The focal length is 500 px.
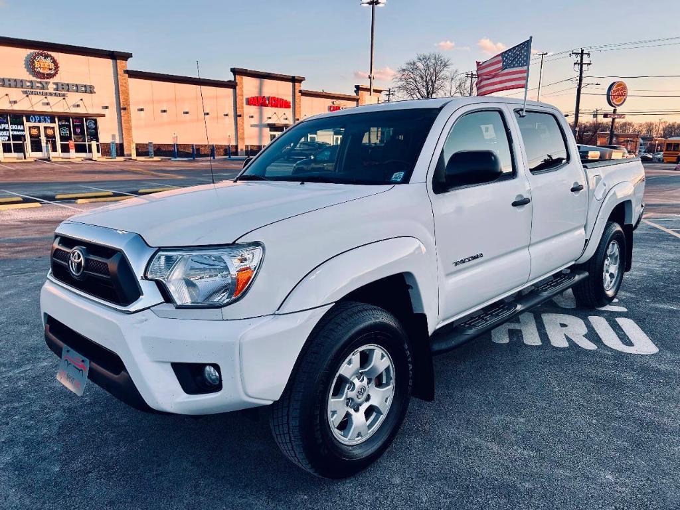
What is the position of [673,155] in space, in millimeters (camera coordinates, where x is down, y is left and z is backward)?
(-10363, -34533, -52000)

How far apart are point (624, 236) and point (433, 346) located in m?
3.33

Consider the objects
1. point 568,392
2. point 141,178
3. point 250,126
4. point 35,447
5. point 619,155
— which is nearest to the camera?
point 35,447

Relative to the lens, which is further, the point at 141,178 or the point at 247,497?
the point at 141,178

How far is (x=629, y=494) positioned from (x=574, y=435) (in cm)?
50

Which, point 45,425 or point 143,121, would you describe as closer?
point 45,425

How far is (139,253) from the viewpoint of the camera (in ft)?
6.95

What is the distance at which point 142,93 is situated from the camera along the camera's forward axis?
125ft

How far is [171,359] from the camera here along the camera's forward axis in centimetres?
202

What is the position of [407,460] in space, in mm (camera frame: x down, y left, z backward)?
(1062, -348, -2592)

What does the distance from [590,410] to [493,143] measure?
1.83 metres

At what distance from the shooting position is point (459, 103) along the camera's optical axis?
3.24m

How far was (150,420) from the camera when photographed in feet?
9.90

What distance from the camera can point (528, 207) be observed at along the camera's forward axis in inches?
139

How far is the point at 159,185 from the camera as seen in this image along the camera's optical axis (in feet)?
58.1

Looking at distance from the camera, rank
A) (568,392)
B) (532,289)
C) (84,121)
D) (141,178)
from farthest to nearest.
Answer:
(84,121)
(141,178)
(532,289)
(568,392)

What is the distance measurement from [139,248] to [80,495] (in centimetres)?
122

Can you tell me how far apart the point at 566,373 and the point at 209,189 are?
2.77 meters

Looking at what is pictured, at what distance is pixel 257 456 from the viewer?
2641mm

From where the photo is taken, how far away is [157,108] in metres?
39.2

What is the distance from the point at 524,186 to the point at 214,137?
140ft

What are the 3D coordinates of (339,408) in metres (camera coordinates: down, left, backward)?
(0.73, 0.00, -2.39)
